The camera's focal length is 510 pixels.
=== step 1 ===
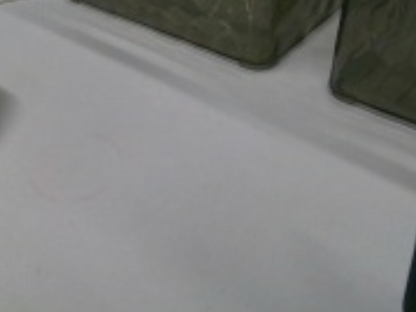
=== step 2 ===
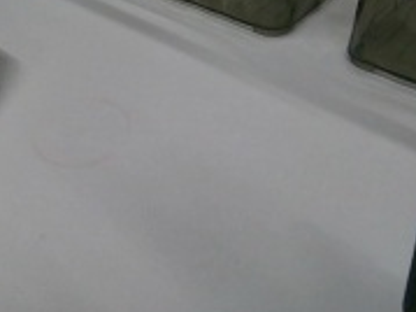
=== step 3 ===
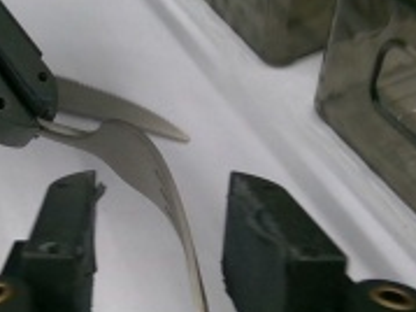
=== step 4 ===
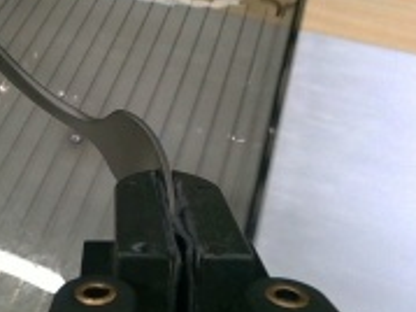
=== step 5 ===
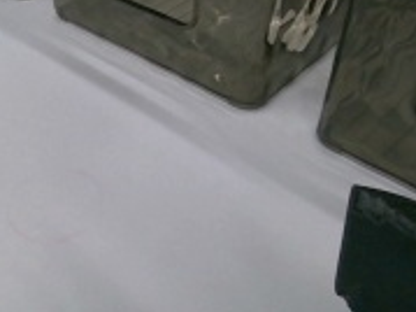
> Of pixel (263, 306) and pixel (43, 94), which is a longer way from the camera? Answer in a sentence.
My answer is pixel (43, 94).
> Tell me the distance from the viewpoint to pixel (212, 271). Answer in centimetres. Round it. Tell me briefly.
Approximately 18 centimeters.
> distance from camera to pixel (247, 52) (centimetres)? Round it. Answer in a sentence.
The depth is 22 centimeters.
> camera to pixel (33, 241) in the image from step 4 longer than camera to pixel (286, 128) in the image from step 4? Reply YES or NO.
NO
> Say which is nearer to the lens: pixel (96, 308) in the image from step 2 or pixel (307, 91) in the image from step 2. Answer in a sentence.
Pixel (96, 308) in the image from step 2 is closest.
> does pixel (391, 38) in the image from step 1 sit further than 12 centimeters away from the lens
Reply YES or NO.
YES
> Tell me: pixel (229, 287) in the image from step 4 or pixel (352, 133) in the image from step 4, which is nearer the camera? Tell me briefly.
Pixel (229, 287) in the image from step 4, I think.
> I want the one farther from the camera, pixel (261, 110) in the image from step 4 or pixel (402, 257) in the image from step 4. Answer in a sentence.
Pixel (261, 110) in the image from step 4 lies farther out.
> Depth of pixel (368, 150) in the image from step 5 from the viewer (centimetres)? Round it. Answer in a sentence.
It's roughly 21 centimeters from the lens.
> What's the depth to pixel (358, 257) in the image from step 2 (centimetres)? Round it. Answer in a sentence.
It's about 16 centimeters away.
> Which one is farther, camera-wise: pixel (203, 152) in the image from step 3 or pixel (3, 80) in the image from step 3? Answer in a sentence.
Pixel (203, 152) in the image from step 3 is deeper.
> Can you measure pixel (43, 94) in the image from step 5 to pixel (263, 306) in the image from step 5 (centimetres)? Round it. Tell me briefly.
Close to 15 centimeters.
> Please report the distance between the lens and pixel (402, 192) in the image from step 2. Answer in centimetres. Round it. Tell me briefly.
Depth: 18 centimeters.
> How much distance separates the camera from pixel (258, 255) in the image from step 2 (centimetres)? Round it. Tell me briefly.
About 16 centimeters.
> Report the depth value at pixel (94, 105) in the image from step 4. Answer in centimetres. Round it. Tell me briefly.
Estimated at 24 centimeters.
